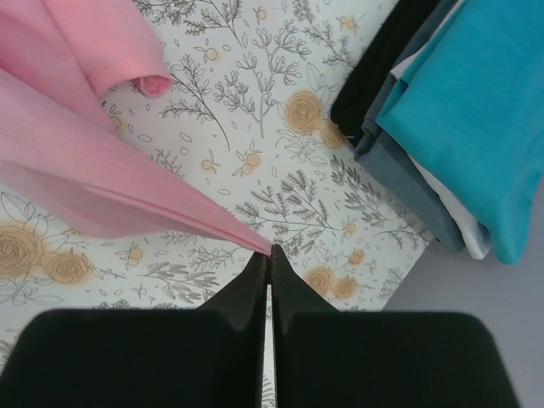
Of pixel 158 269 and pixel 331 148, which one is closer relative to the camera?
pixel 158 269

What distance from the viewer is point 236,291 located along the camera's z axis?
0.091 meters

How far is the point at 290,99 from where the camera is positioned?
0.303 m

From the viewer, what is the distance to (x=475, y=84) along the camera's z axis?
0.816ft

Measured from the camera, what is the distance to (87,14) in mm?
211

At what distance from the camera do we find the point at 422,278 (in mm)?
438

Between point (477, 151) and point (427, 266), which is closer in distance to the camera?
point (477, 151)

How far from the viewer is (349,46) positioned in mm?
313

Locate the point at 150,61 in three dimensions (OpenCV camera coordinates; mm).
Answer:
(-84, -100, 227)

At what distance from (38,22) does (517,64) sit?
342 mm

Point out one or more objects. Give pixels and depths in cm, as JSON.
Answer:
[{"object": "folded t-shirts", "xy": [476, 102], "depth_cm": 25.0}]

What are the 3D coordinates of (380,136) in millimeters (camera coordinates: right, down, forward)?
(91, -60, 282)

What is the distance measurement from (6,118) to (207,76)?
151 millimetres

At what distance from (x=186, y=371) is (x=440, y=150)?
267 mm

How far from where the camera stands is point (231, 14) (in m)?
0.266

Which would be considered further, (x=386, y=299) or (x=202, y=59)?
(x=386, y=299)

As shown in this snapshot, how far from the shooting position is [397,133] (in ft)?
0.824

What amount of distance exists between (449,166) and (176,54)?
22.9 centimetres
